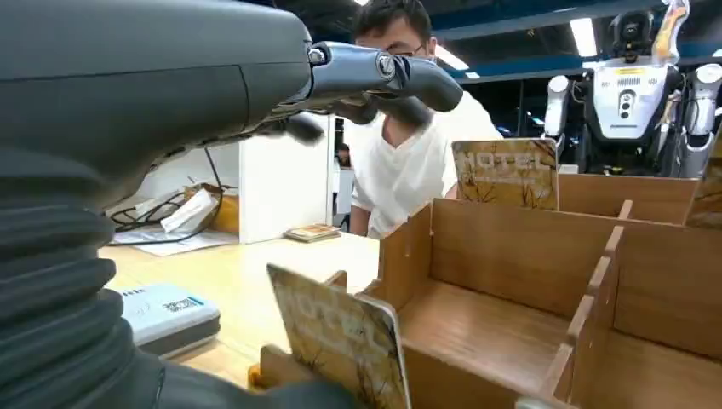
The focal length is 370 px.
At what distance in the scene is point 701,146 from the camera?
1443mm

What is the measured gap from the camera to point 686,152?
1473 millimetres

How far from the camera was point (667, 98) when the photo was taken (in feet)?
4.930
